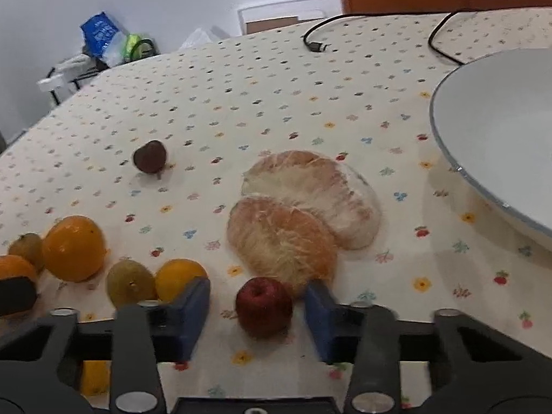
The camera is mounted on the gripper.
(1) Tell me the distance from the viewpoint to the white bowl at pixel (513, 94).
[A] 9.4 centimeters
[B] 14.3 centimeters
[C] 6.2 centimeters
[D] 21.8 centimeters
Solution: [D]
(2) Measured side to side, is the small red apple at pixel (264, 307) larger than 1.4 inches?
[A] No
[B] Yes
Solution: [A]
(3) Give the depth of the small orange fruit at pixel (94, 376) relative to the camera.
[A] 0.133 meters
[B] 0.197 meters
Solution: [A]
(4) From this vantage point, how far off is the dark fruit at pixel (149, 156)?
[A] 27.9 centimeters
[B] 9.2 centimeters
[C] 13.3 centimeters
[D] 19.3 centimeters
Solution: [A]
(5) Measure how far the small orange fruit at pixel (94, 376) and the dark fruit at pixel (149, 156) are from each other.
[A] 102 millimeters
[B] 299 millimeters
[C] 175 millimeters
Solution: [C]
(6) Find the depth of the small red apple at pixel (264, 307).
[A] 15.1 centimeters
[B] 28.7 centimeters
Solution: [A]
